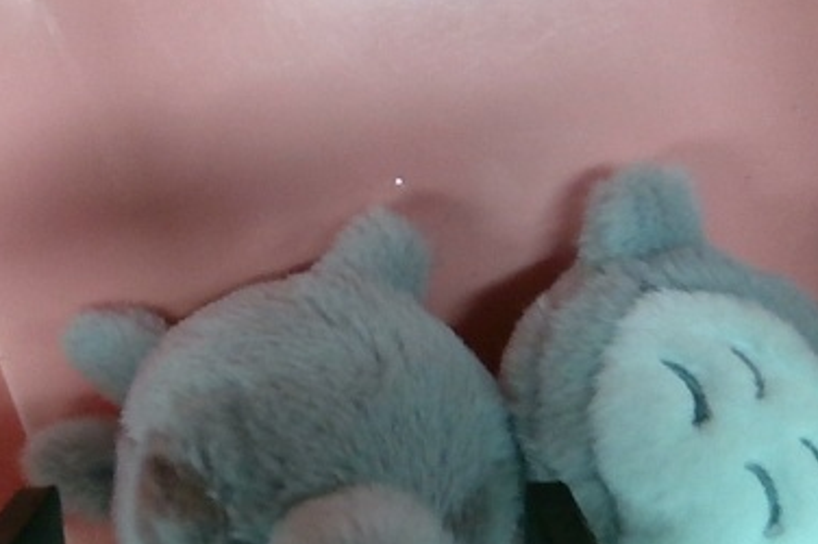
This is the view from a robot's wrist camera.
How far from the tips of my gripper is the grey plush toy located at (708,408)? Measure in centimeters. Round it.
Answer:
Around 8 centimeters
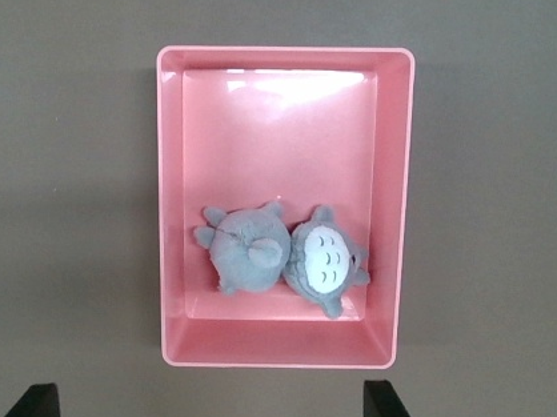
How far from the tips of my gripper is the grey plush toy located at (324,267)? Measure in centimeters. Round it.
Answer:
Around 39 centimeters
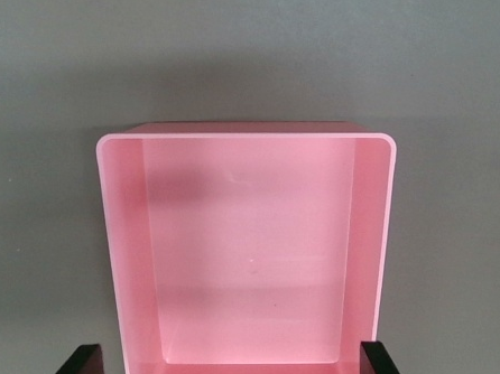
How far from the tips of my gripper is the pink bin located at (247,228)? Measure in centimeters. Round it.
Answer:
Around 31 centimeters
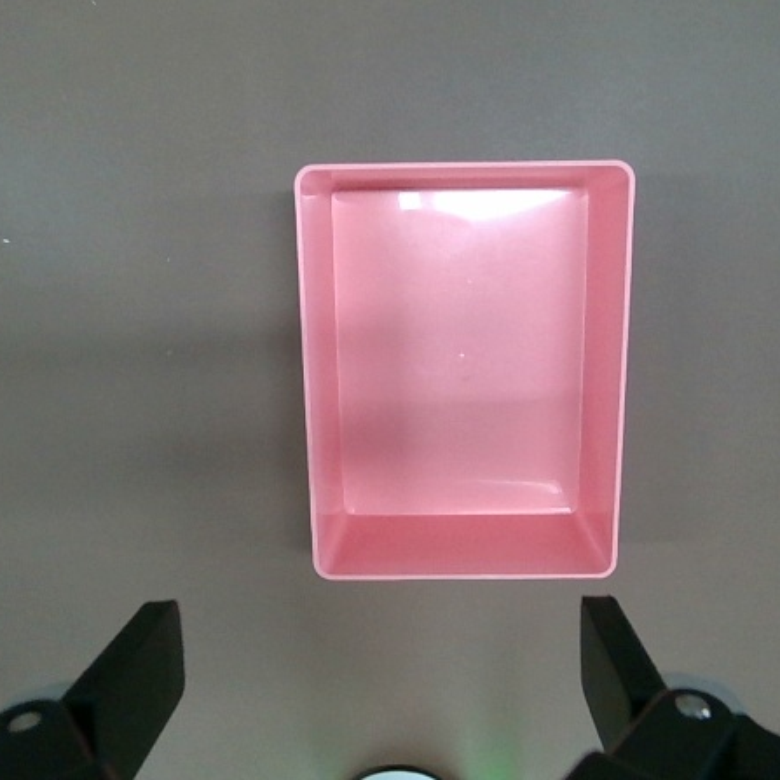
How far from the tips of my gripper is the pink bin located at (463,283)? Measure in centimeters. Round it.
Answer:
Around 44 centimeters
